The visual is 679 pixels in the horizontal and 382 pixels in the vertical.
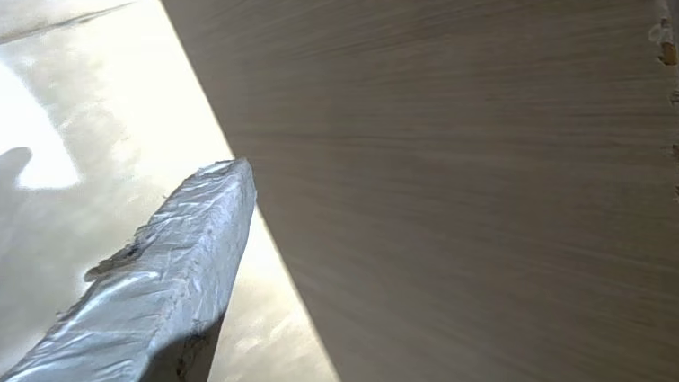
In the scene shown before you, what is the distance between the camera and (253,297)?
1.655 feet

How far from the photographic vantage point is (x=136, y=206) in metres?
0.460

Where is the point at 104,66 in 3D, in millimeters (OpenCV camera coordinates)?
(-164, -88, 444)

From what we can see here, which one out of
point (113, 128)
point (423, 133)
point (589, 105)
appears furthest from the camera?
point (113, 128)

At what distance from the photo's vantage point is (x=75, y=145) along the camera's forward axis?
43.9 centimetres

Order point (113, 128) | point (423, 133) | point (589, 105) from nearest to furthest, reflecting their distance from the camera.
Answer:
point (589, 105) < point (423, 133) < point (113, 128)

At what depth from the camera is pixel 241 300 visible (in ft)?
1.665

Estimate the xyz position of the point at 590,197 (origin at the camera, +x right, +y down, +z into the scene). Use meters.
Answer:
(0.053, 0.001, 0.115)

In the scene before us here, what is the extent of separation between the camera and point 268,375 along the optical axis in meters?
0.512

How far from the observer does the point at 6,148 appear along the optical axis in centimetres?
42.1

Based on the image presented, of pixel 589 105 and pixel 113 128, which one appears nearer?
pixel 589 105

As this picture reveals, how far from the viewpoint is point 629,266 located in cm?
11.4

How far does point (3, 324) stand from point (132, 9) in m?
0.235

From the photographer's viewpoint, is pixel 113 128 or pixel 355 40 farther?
pixel 113 128

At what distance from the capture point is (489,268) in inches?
6.05

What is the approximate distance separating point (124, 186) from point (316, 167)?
0.289m

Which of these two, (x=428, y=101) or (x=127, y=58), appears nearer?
(x=428, y=101)

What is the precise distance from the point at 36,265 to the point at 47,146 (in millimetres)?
82

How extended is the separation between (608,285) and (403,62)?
0.238 ft

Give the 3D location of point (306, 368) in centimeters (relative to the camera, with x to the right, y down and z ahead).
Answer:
(-2.8, 16.2, 53.0)

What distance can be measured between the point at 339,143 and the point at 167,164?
12.18 inches

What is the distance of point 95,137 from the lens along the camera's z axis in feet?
1.458

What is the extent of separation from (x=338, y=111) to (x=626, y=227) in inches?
3.72
